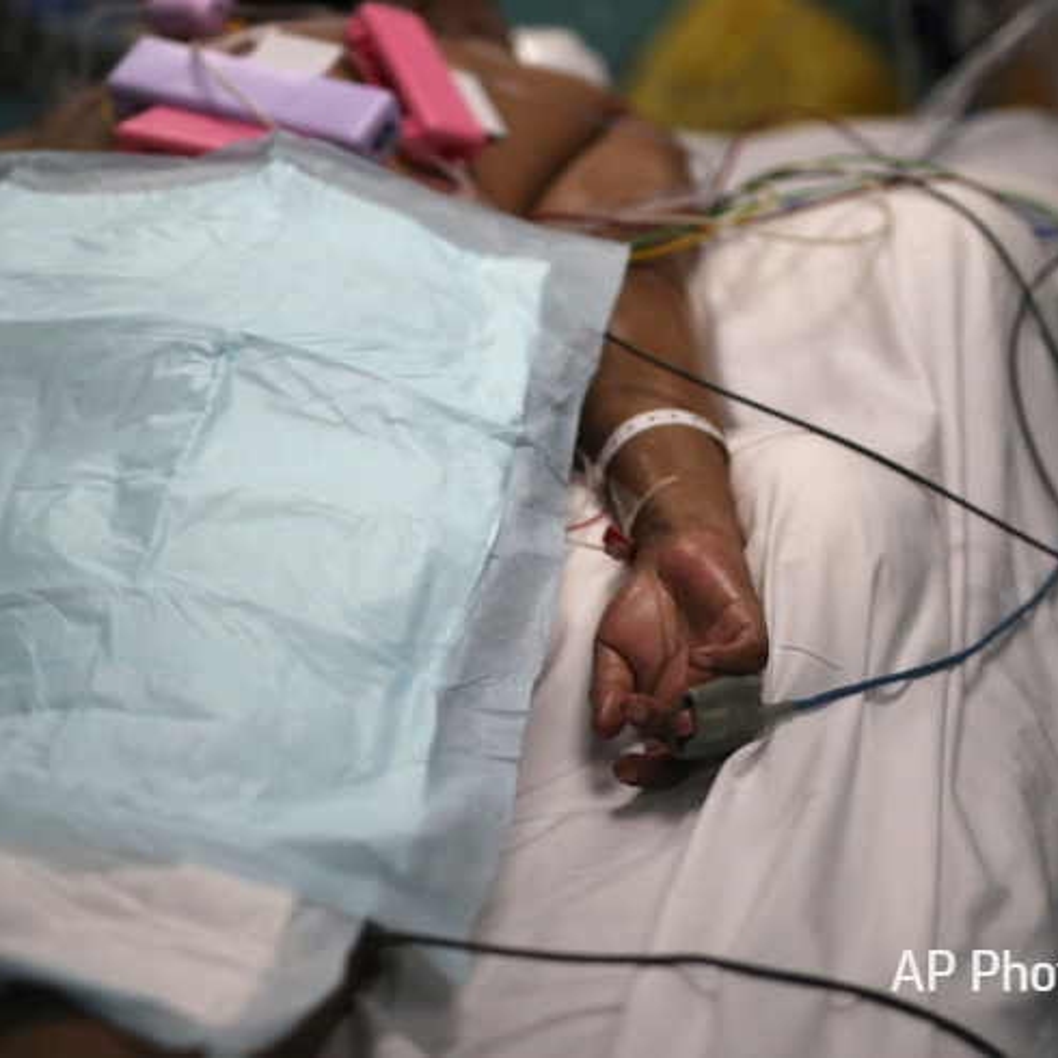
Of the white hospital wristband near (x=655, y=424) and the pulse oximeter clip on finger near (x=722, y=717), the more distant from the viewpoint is the white hospital wristband.
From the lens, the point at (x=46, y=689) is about 69 centimetres away.
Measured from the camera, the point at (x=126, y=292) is 84 centimetres away.
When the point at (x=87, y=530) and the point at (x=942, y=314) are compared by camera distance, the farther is the point at (x=942, y=314).
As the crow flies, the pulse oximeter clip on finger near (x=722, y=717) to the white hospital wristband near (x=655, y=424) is 26 centimetres.
